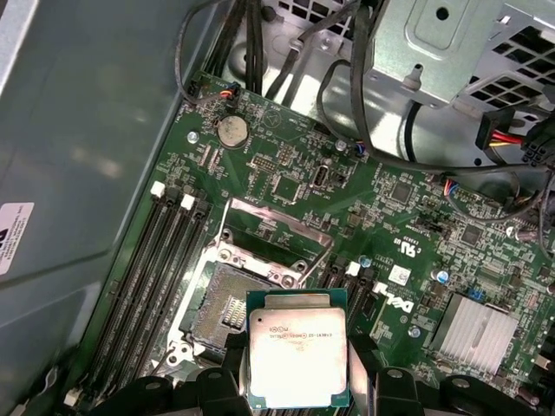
Looking through the camera, the spot at pixel (133, 339) is about 23.5 cm away.
The estimated distance from the spot at pixel (338, 42) to the spot at pixel (151, 315) is 23.3 cm.
Measured in 3D, the distance from the spot at pixel (133, 339) to the spot at pixel (231, 228) is 10.2 cm.
The camera depth at the spot at pixel (151, 315) is 23.6 cm.
